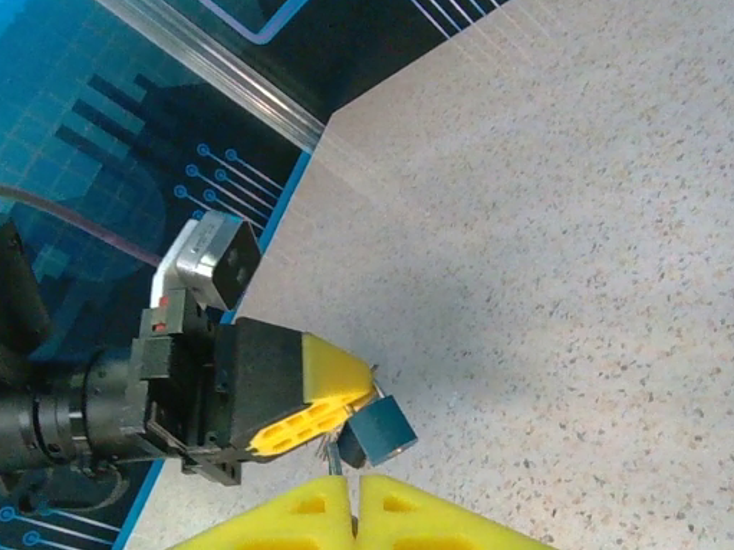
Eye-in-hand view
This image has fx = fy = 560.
From where the picture was taken, point (2, 125) is about 26.8 inches away.
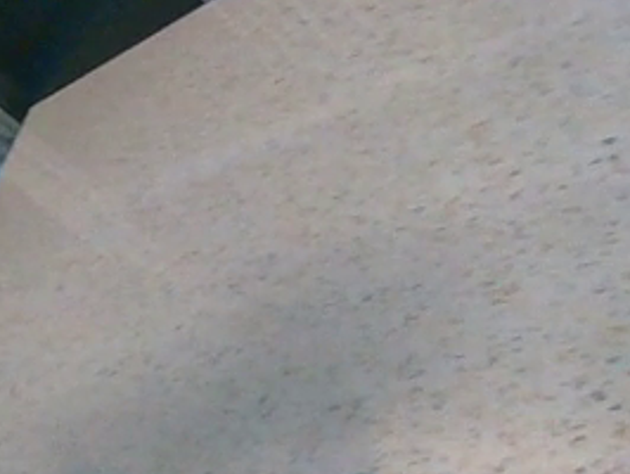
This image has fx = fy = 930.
From where the picture was taken, point (619, 418) is about 11.4 inches away.
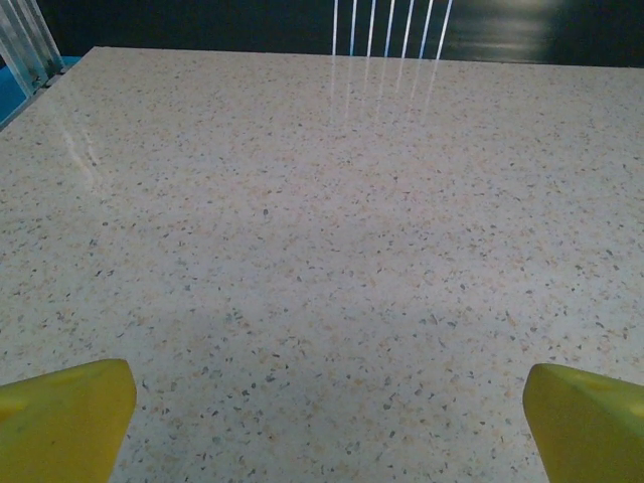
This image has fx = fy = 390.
From where the picture was taken, point (332, 450) is about 6.2 inches away.
